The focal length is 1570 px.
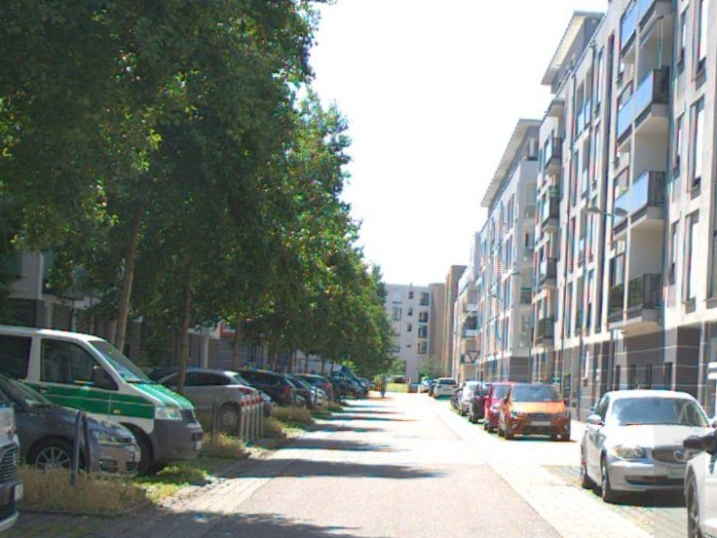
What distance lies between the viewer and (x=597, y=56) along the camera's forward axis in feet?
212

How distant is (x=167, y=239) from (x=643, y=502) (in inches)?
568

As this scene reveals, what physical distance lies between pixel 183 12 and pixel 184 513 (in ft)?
17.2

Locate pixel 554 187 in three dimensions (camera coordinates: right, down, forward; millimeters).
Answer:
(9782, -3881, 78108)

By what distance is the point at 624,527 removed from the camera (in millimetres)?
16420

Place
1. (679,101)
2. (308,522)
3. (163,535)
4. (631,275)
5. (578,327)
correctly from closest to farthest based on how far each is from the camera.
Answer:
(163,535)
(308,522)
(679,101)
(631,275)
(578,327)

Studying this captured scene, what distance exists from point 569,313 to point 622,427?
50878mm

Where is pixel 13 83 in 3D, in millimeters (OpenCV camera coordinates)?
(-4161, -2124, 19671)

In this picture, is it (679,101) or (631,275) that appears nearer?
(679,101)

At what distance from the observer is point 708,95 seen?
3949cm

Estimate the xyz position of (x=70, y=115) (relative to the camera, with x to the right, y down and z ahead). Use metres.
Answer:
(-3.07, -1.56, 17.36)

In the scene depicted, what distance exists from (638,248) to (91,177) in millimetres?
30481

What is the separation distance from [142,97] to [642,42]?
111 feet

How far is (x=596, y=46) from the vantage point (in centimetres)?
6482

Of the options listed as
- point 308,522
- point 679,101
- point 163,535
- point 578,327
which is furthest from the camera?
point 578,327

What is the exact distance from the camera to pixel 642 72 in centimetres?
4876

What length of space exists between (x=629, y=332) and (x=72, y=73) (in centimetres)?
3665

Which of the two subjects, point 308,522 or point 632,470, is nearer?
point 308,522

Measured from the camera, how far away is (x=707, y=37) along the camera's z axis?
131 feet

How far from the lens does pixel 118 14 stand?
16370 millimetres

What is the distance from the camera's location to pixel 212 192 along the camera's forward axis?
29749 millimetres

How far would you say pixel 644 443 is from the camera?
19901mm
